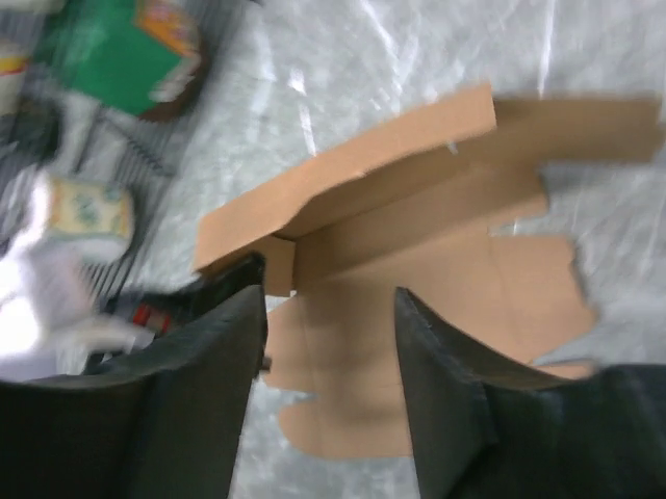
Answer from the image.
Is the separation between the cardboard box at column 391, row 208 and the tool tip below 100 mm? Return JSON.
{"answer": false}
